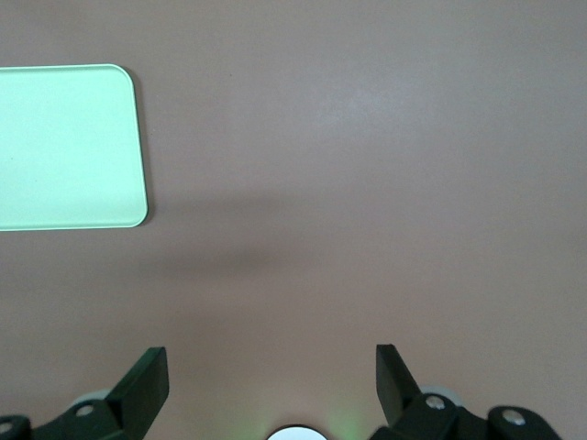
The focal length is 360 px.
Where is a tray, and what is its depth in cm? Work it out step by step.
Location: (71, 160)
Endpoints: (69, 66), (74, 227)
Size in the image = √((74 - 69)² + (227 - 66)²) = 161 px
True size ≈ 26.7 cm
Depth = focal length · true size / size in the image = 360 · 26.7 / 161 = 59.7 cm
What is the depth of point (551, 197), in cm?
59.4
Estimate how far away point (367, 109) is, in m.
0.571
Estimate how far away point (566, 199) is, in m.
0.594
